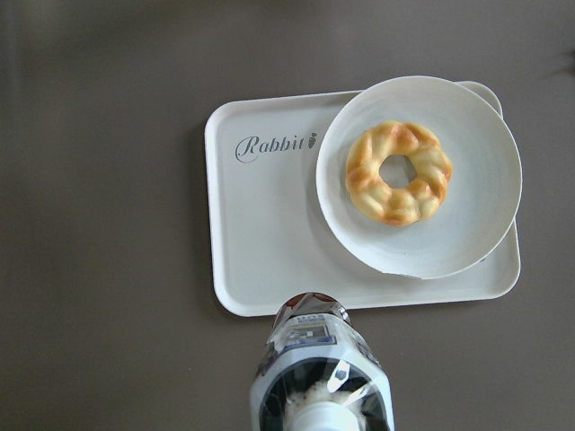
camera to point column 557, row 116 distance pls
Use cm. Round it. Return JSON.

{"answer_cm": 43}

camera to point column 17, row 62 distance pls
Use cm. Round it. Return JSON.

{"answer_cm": 46}

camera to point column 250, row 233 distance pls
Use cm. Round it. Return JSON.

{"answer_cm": 44}

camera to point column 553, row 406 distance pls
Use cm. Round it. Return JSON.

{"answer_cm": 41}

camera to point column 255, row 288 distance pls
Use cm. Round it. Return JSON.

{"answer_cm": 43}

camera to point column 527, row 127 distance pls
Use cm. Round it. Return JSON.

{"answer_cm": 43}

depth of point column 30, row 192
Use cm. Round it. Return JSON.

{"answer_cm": 45}

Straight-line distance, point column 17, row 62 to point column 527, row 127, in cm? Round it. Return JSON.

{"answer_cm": 56}

